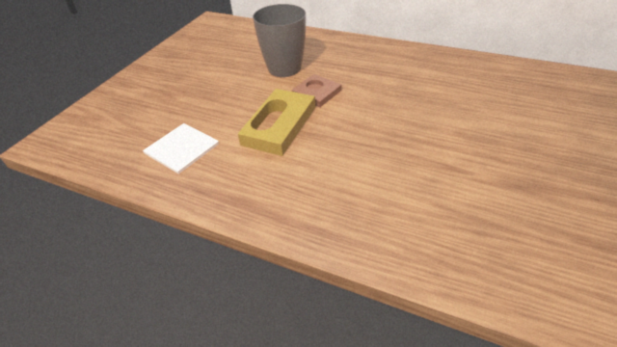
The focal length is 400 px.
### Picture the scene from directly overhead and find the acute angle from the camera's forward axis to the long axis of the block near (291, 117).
25°

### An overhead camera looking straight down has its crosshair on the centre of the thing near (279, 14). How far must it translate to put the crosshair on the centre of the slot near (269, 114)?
193 mm

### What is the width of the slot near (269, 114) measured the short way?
39 mm

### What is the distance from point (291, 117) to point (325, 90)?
111 mm

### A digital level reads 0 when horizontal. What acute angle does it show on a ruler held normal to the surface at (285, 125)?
89°

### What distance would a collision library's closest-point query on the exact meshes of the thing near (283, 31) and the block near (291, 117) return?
73 mm

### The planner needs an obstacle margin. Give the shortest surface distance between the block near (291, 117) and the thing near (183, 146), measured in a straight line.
37 mm

